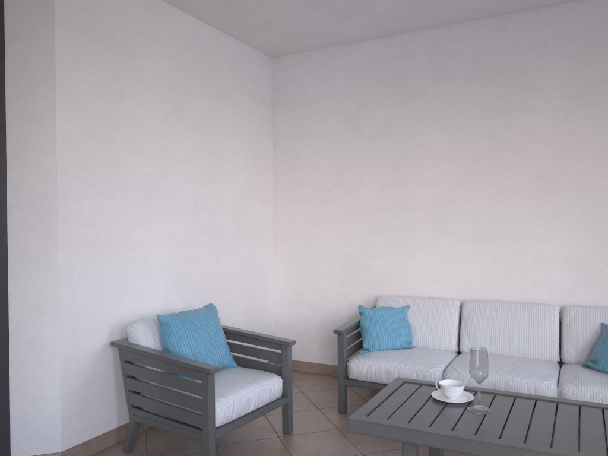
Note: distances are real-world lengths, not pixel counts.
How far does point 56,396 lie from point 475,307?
2.82 m

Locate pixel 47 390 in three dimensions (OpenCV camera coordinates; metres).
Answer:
(-1.41, 0.89, 2.89)

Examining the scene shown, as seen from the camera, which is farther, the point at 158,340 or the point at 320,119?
the point at 320,119

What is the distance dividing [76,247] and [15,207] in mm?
376

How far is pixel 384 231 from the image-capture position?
442 cm

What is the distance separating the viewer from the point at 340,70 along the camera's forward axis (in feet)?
15.1

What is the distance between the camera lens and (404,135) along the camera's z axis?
4330mm

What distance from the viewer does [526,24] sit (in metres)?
3.89

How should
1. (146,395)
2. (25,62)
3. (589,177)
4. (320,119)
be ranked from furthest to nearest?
(320,119), (589,177), (146,395), (25,62)

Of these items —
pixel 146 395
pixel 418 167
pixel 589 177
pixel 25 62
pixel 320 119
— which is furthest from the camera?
pixel 320 119

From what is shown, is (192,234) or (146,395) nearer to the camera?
(146,395)

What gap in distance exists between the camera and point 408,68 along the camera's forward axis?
431 cm

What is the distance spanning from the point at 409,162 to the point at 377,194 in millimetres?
369

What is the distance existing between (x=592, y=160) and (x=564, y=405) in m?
1.95

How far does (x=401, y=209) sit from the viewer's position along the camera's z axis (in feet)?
14.3

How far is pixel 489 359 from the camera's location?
11.6ft

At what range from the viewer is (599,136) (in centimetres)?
367

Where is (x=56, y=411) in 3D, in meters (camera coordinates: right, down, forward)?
(-1.36, 1.01, 2.90)

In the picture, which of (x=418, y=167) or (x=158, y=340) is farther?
(x=418, y=167)

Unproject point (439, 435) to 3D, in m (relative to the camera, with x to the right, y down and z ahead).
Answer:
(0.55, 0.85, 2.15)

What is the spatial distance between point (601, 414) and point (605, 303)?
1.53 meters

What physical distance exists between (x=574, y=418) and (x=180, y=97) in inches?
122

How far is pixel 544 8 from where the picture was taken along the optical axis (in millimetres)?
3829
